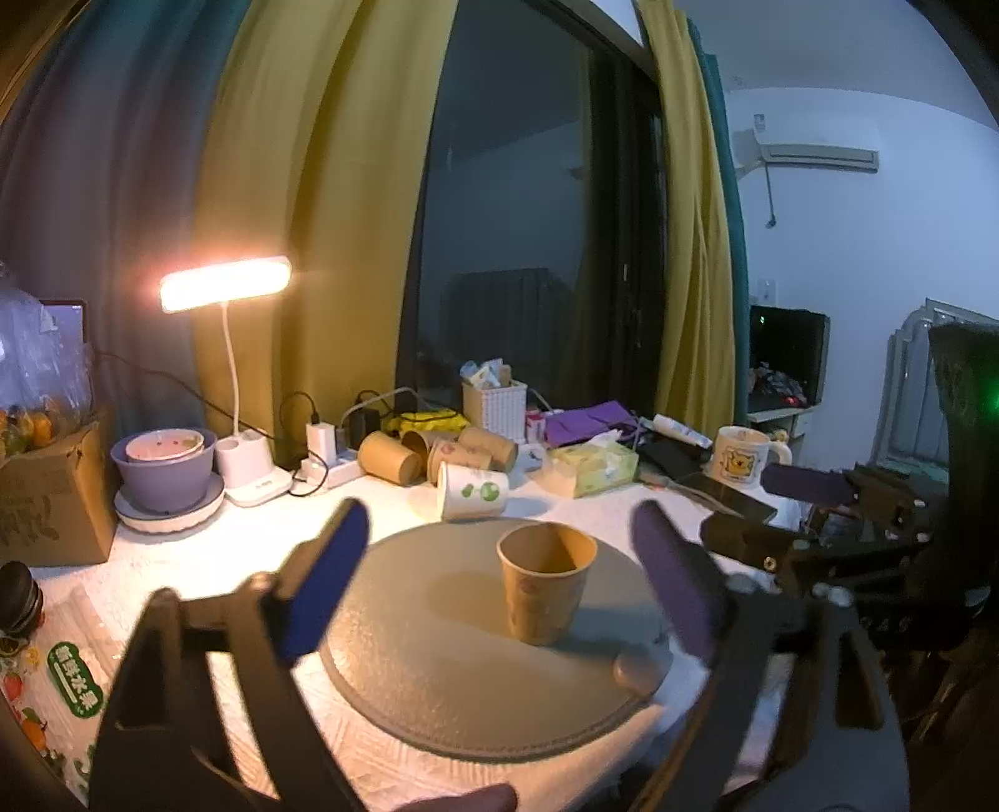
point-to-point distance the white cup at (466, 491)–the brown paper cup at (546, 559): 167 millimeters.
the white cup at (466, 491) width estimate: 59 millimeters.
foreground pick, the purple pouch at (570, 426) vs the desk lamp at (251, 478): The desk lamp.
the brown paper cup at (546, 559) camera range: 298 millimeters.
